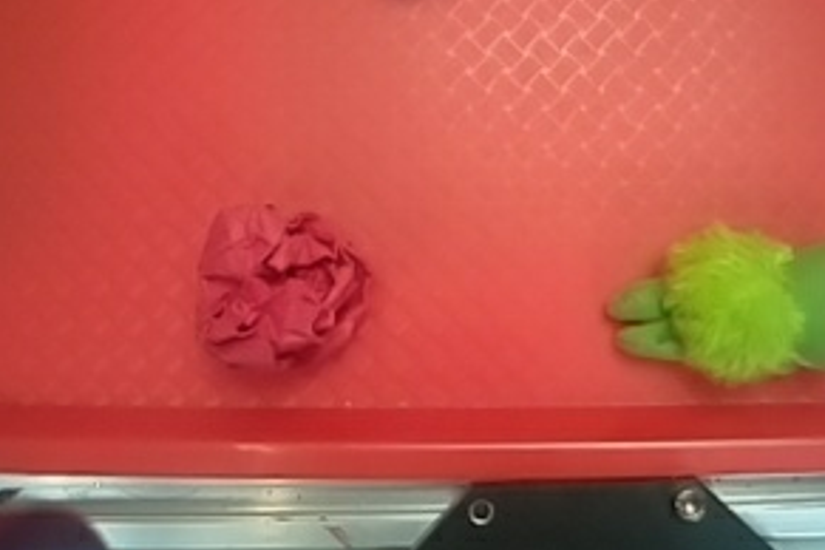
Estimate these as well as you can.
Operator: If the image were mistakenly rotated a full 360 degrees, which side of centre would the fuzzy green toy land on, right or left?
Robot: right
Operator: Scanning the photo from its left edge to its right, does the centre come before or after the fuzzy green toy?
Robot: before
